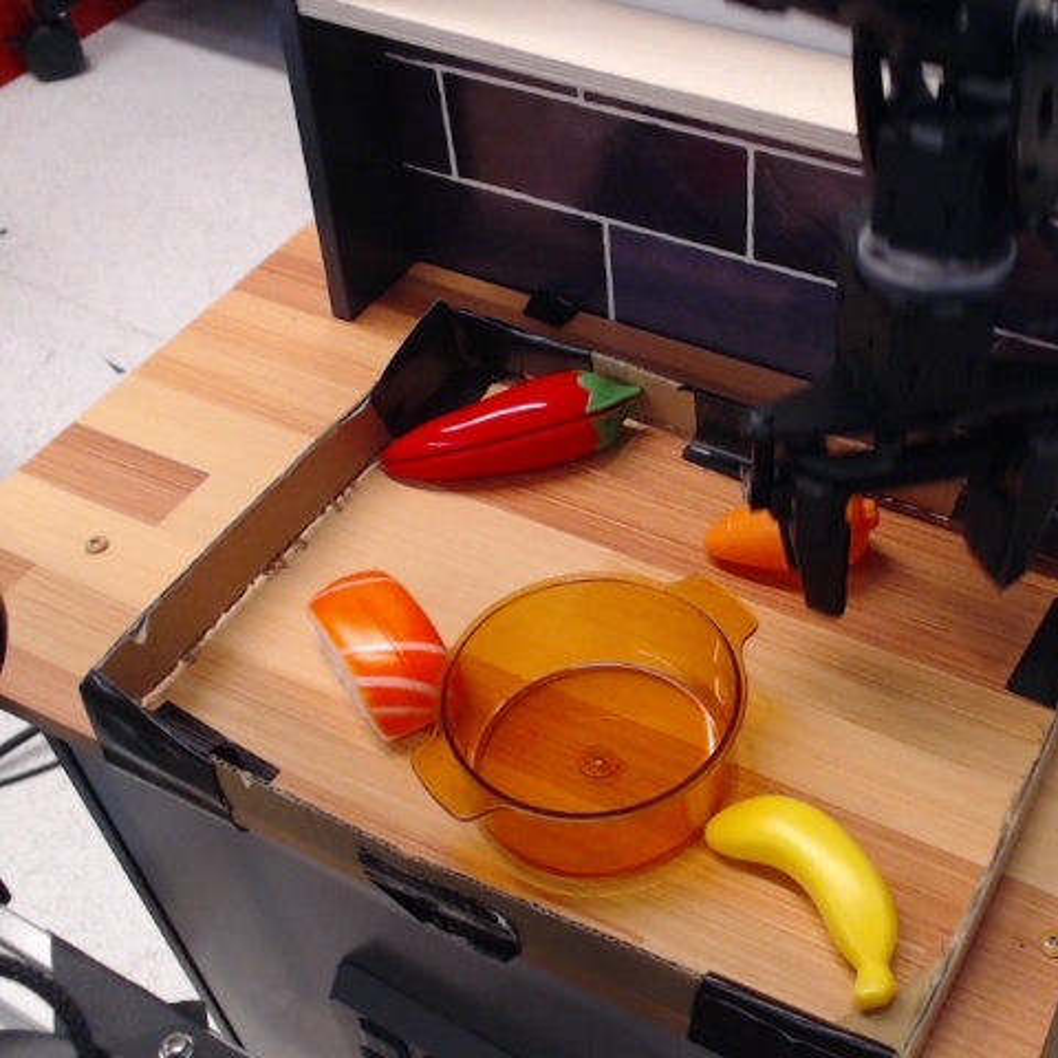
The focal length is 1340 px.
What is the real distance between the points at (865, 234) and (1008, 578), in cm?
11.8
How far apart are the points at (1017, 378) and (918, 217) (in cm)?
6.8
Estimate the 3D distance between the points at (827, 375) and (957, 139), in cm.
8.5
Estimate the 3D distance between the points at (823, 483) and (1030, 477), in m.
0.063
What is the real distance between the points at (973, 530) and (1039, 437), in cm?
4.9
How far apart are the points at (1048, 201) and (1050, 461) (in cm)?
7.7
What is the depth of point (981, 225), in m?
0.329
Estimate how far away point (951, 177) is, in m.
0.322
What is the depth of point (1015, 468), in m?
0.382
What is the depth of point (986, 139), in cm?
31.4
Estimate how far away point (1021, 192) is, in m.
0.322
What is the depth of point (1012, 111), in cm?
30.6
